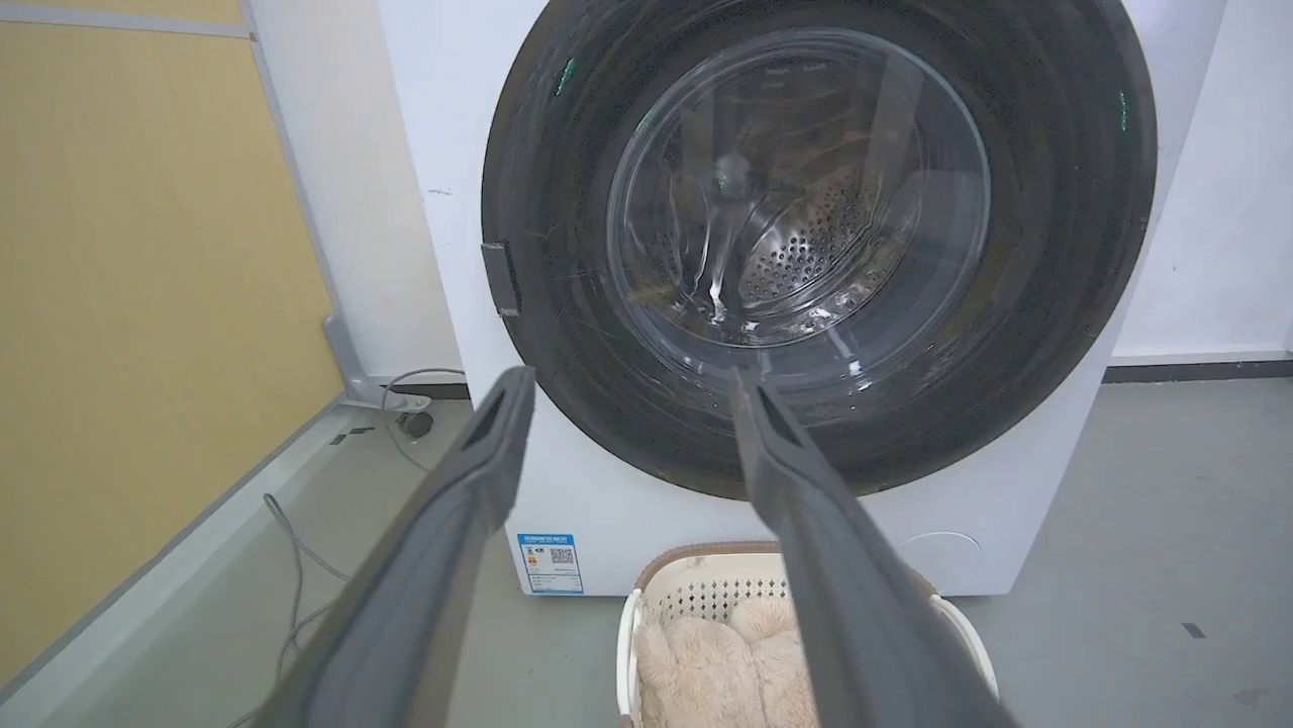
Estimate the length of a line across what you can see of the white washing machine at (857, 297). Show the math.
True span: about 55.3 cm
Endpoints: (448, 297), (1128, 297)
Span in pixels = 1128 - 448 = 680 px
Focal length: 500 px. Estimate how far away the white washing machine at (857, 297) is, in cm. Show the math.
Depth = focal length * true span / span in pixels = 500 * 55.3 / 680 = 40.7 cm
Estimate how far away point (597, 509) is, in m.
0.564
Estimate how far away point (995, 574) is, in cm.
57.4
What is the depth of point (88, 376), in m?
0.610
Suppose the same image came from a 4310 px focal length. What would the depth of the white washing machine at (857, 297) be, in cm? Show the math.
Depth = focal length * true span / span in pixels = 4310 * 55.3 / 680 = 350.5 cm
